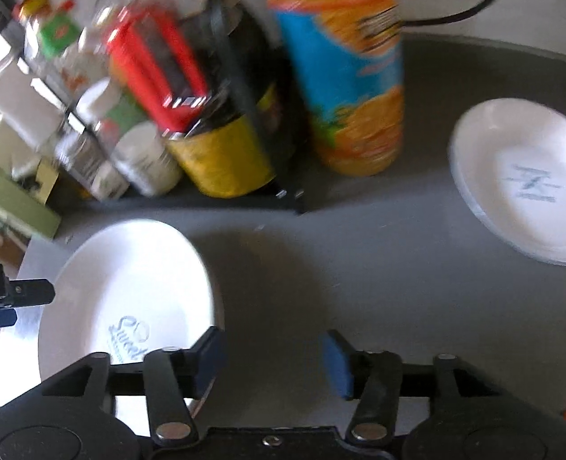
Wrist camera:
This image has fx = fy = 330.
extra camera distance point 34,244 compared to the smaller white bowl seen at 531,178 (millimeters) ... 154
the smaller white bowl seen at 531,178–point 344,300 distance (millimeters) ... 209
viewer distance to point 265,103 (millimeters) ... 231
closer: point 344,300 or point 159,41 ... point 159,41
